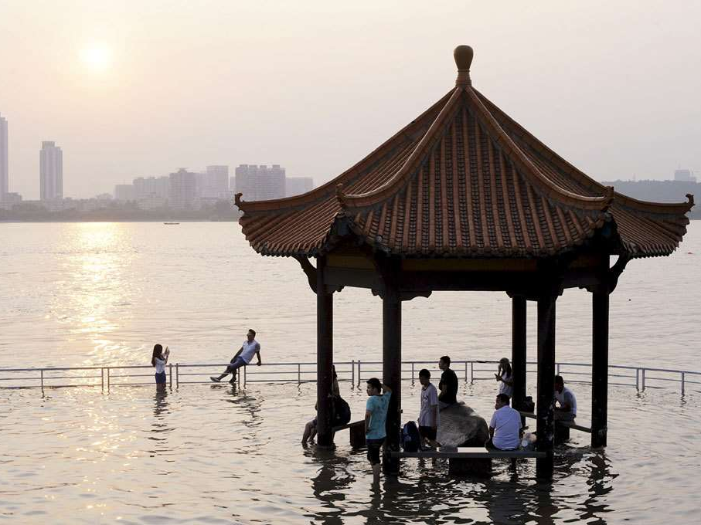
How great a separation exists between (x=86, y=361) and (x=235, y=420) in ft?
96.8

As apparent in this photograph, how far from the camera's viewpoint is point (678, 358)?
54.4 m

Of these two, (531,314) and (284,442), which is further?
(531,314)

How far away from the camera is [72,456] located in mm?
19499

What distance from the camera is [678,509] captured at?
52.6 feet

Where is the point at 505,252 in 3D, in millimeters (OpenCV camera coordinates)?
(2535, -158, 16015)

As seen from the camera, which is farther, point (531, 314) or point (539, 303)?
point (531, 314)

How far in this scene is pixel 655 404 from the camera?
25.0 m

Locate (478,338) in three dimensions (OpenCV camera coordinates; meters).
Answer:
(8.29, 4.92, 63.39)

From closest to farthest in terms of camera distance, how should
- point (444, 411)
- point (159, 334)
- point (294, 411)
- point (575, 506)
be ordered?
point (575, 506) → point (444, 411) → point (294, 411) → point (159, 334)

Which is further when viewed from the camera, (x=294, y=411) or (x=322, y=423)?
(x=294, y=411)

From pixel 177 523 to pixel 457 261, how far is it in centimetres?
637

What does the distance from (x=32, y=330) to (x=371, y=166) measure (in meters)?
53.2

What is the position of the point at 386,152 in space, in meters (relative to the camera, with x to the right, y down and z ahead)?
(0.71, -2.20, 19.61)

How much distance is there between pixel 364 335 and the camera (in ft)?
213

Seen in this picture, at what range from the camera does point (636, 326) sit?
7194 cm

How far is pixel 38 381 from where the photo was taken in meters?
38.1

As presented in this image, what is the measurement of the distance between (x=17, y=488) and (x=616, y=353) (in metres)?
43.9

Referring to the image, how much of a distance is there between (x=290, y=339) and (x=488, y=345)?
1254cm

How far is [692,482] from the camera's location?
17552 millimetres

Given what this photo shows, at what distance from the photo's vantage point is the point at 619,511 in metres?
15.9

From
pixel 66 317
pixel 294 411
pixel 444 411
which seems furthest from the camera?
pixel 66 317

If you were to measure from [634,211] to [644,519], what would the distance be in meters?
6.82
